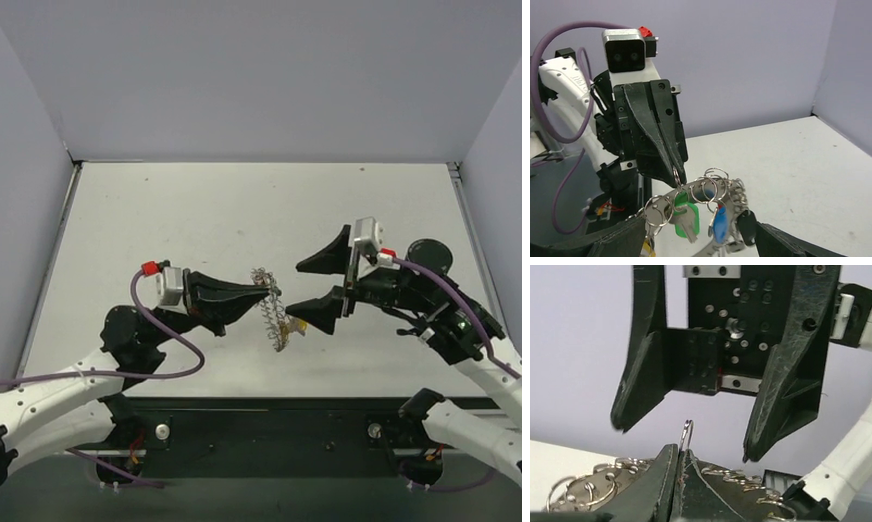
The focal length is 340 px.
What's the range from the camera to the point at (572, 335), in m?
Answer:
Maybe 0.805 metres.
From the camera's point of view, is the point at (788, 475) more than 1 metre away? (Y/N)
Answer:
N
What's the depth of the point at (868, 500) in this frame, in m?
Answer:
Around 0.748 metres.
I'm trying to tell which is farther from the camera, the point at (675, 414) or the point at (646, 319).
Answer:
Looks like the point at (675, 414).
Range to the point at (856, 409), in m?
Answer:
Somewhere near 0.736 metres.
